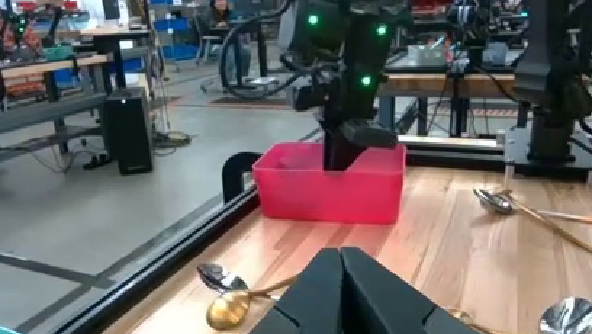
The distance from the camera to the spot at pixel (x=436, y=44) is 219.7 cm.
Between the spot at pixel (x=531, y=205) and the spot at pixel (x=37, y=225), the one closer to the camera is the spot at pixel (x=531, y=205).
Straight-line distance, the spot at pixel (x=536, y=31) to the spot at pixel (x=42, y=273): 232.6 cm.
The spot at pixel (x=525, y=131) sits 79.2 cm from the camera.
